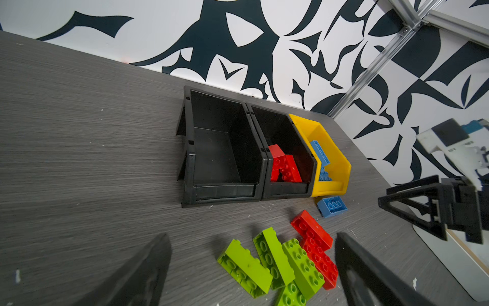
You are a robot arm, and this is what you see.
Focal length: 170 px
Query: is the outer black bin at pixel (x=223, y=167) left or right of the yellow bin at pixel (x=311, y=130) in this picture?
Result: left
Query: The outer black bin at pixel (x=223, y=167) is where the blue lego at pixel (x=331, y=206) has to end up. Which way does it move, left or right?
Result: left
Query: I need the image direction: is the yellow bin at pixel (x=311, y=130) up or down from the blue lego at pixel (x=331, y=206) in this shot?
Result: up
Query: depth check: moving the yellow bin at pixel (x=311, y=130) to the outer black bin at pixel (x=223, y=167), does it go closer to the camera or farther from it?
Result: closer
